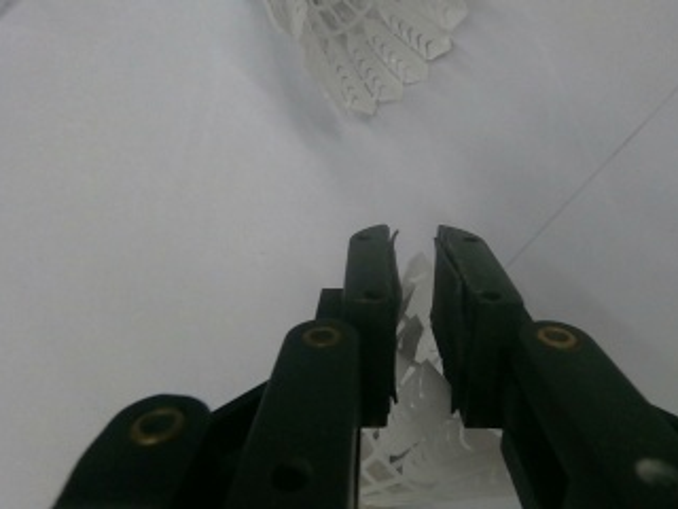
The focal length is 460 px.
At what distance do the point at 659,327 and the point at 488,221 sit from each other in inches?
2.41

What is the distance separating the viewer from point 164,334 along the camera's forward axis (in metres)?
0.17

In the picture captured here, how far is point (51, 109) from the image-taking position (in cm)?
20.2

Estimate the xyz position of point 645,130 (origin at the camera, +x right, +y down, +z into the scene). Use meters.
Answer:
(0.101, -0.041, 0.144)

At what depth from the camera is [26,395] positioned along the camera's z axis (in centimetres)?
17.8

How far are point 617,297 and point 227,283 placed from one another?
13.0cm

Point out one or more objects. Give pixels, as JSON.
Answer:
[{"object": "feather skirt", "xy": [416, 319]}]

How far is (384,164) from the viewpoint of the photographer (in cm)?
16.3

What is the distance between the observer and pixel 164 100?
0.19 m

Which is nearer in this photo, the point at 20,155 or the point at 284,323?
the point at 284,323

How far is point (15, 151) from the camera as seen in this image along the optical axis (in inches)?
7.97

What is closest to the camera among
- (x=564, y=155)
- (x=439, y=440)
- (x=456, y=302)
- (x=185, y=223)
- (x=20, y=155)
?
(x=456, y=302)

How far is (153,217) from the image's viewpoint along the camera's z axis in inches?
7.10

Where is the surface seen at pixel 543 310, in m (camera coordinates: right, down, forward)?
(0.065, 0.018, 0.141)

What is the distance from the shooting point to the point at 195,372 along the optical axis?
164 mm

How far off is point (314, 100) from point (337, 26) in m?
0.03

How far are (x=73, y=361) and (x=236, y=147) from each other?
3.91 inches

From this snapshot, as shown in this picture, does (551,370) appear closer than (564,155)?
Yes
